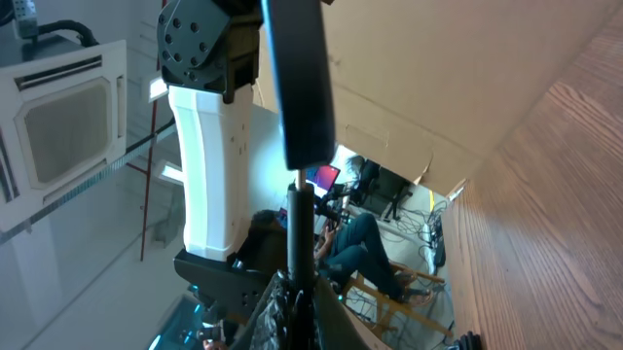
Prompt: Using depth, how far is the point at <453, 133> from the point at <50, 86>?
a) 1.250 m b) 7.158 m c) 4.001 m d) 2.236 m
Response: d

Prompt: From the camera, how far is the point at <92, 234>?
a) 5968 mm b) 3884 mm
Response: b

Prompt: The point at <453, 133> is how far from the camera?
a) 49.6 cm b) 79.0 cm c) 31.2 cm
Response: b

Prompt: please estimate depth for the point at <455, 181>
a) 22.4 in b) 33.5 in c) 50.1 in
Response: b

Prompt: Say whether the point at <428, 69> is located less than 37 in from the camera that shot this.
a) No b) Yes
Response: b

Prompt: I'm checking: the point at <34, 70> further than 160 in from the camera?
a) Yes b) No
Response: b

